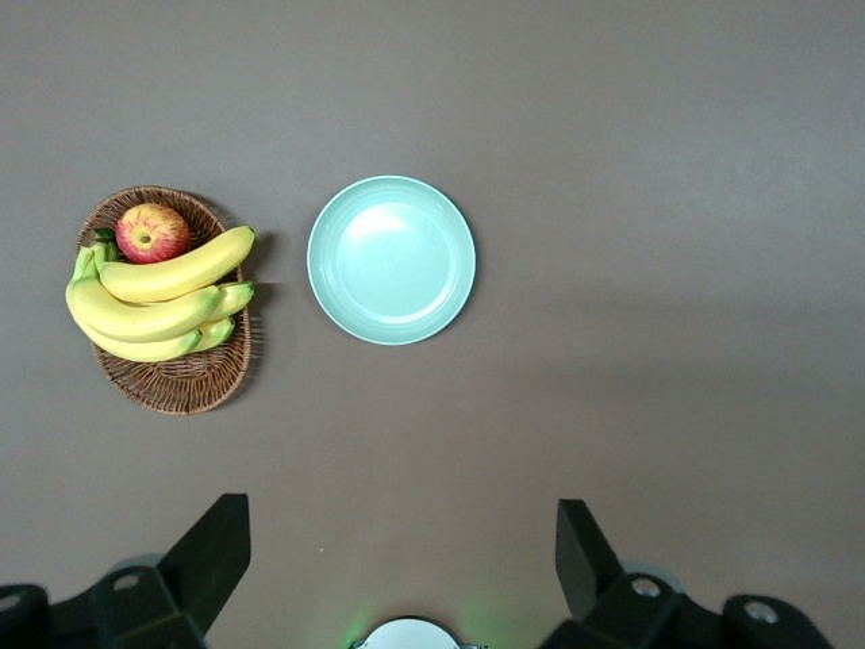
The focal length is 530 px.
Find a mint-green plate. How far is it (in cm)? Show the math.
Location: (392, 246)
Endpoints: (307, 260), (475, 260)
Span in the image = 475 − 307 = 168 px
True span ≈ 19.8 cm
Depth = focal length × true span / span in the image = 530 × 19.8 / 168 = 62.5 cm
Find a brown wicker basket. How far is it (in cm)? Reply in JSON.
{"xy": [191, 384], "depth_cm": 66.9}
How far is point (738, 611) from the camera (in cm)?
9.7
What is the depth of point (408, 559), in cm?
71.6
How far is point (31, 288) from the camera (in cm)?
66.6
